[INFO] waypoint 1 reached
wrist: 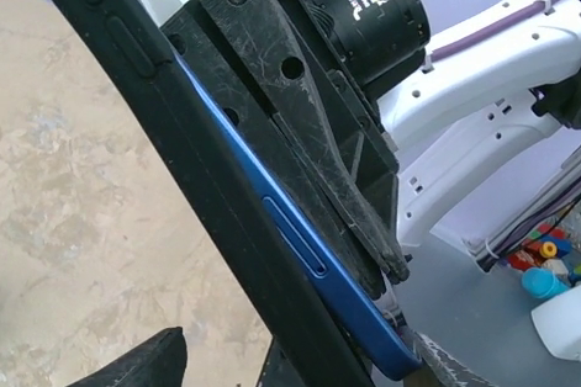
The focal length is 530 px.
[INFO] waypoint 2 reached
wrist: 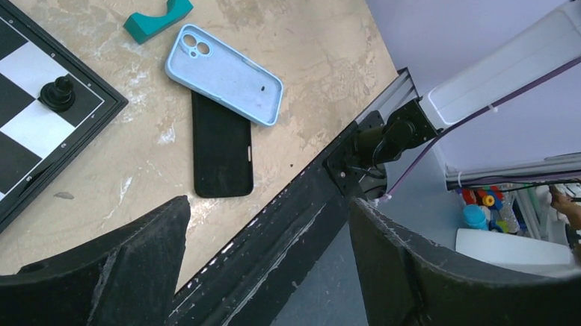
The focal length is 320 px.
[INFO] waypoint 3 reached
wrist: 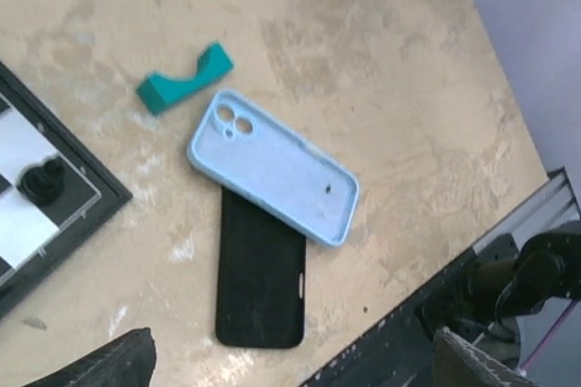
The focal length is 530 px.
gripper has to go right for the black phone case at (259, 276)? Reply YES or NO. NO
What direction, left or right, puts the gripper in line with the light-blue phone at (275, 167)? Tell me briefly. Left, no doubt.
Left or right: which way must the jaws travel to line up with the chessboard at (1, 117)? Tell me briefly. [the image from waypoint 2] Hmm, left.
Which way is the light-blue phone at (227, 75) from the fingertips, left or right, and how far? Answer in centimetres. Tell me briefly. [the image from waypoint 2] 6.5 centimetres left or so.
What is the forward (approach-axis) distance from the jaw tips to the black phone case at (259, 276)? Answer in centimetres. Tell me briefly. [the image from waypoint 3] Looks like 18.9 centimetres.
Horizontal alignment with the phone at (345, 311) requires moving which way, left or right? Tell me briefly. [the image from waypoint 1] The phone at (345, 311)? right.
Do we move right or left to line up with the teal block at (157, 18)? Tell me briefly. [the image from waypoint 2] I'd say left.
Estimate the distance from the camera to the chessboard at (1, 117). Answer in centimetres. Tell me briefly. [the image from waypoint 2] Looks like 24.3 centimetres.
